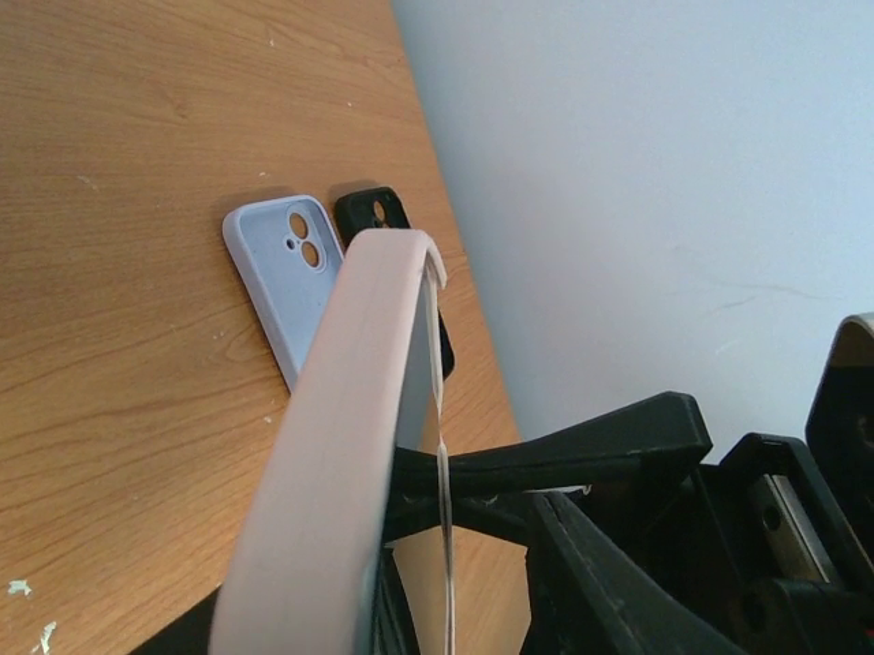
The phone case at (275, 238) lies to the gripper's left.
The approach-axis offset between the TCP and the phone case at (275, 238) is 8.4 in.
